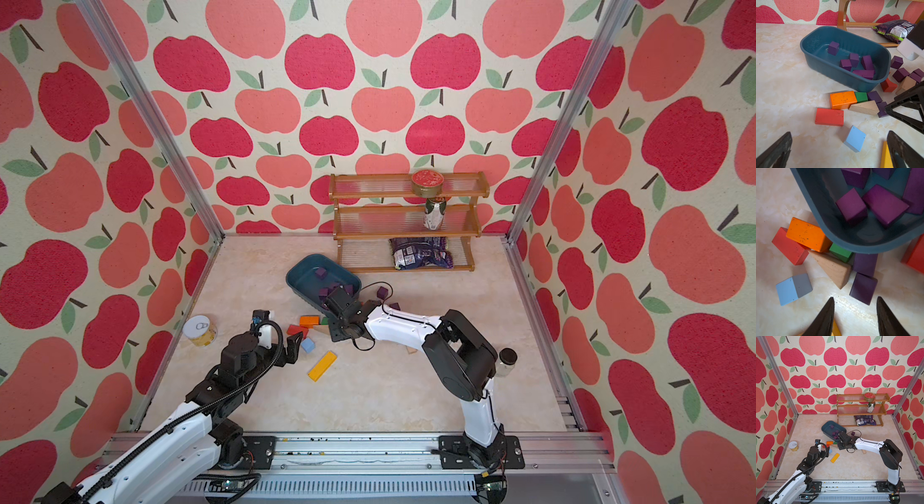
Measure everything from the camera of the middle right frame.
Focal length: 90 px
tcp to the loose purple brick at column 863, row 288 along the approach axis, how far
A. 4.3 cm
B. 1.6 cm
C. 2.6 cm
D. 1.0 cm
C.
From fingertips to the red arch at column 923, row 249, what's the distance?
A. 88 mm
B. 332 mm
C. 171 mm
A.
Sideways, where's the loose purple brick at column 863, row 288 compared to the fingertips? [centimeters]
right: 1.1 cm
